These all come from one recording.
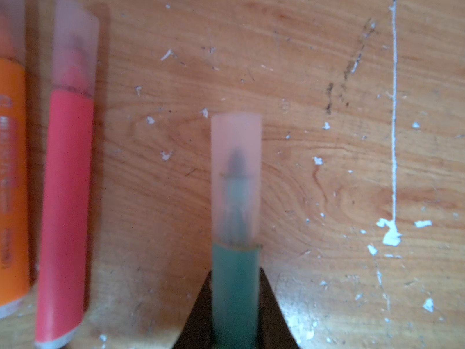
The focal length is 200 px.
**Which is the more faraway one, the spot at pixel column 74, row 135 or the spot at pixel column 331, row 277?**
spot at pixel column 331, row 277

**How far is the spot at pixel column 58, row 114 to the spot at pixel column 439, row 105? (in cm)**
19.7

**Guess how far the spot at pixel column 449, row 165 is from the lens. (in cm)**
11.5

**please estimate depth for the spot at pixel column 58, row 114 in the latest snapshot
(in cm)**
8.0

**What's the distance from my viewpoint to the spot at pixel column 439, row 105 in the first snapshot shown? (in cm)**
11.4

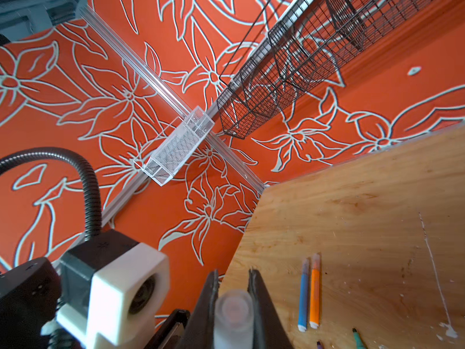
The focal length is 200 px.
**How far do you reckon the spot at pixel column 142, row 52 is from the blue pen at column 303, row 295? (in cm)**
87.1

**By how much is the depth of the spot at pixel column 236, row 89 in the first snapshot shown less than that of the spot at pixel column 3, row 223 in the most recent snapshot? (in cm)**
38.4

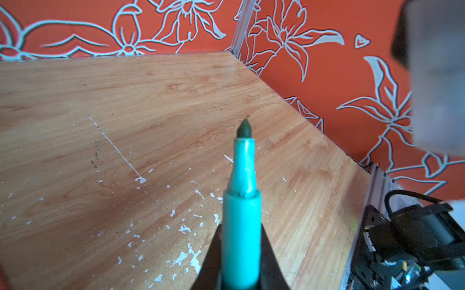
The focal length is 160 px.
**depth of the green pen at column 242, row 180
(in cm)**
5.7

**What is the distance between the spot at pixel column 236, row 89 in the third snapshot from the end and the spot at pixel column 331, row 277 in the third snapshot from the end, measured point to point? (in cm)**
10.6

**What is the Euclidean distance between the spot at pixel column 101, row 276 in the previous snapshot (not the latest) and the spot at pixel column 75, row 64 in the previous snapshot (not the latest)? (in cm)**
82.4

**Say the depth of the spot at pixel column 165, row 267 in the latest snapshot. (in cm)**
22.2

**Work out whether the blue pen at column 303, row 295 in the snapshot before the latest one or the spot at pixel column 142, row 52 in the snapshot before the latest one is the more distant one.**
spot at pixel column 142, row 52 in the snapshot before the latest one

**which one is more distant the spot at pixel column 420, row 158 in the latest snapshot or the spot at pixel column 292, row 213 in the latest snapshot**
spot at pixel column 420, row 158 in the latest snapshot

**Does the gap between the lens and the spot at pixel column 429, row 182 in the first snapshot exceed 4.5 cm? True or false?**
True

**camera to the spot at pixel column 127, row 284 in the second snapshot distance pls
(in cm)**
8.9

